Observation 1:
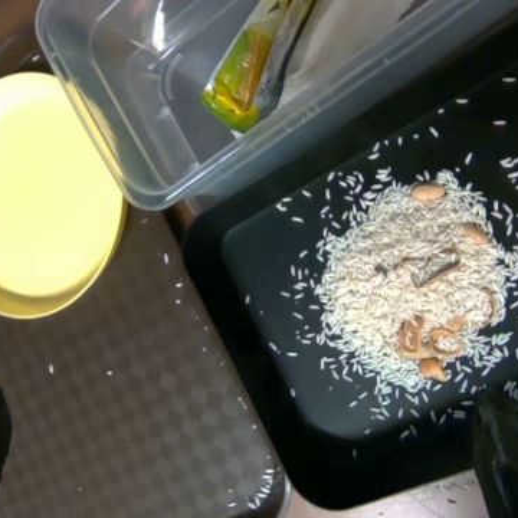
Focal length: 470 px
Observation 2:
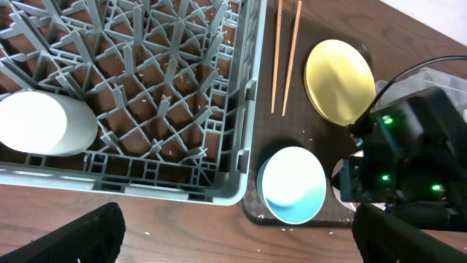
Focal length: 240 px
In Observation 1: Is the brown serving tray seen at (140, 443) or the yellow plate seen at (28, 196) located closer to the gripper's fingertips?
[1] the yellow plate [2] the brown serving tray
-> 2
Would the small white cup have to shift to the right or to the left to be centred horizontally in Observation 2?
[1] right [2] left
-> 1
